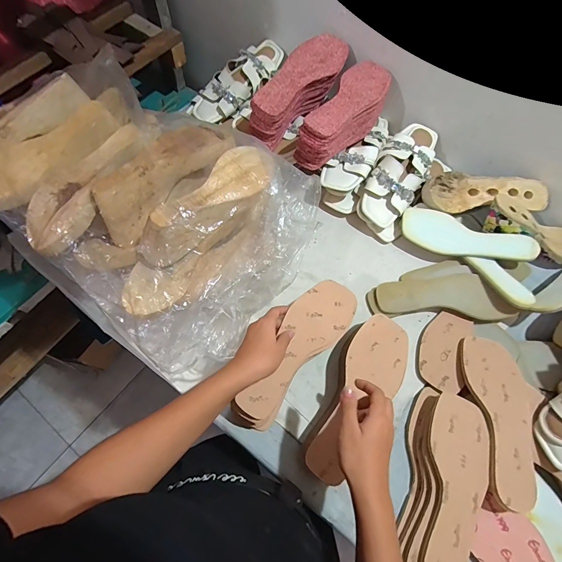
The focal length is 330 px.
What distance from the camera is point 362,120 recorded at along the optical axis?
62.7 cm

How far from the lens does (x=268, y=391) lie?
1.524 feet

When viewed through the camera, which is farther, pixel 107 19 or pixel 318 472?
pixel 107 19

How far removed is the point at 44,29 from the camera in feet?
2.50

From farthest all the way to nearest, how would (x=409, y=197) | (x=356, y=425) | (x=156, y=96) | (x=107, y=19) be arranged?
(x=156, y=96)
(x=107, y=19)
(x=409, y=197)
(x=356, y=425)

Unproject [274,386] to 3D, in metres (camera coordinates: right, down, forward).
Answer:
(-0.009, 0.150, 0.468)

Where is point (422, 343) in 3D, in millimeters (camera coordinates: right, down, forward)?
(243, 107, 566)

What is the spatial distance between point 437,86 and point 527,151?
8.52 inches

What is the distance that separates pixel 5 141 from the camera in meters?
0.45

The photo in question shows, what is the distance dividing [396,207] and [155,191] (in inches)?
17.05

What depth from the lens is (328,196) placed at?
686mm

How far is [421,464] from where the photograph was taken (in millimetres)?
479

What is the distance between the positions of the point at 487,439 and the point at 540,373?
0.17 meters

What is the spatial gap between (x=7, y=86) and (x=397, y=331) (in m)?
0.97

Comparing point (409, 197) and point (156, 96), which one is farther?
point (156, 96)

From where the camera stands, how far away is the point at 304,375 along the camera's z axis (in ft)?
1.79

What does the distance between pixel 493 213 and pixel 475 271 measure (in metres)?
0.12

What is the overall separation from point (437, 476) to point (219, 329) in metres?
0.36

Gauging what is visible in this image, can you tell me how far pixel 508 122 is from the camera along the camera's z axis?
63.7cm

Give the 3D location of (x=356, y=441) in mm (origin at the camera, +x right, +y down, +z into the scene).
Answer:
(82, 174, 357)

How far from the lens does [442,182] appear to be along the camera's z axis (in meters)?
0.64

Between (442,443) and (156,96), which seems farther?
(156,96)

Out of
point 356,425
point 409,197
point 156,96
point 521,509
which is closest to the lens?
point 356,425
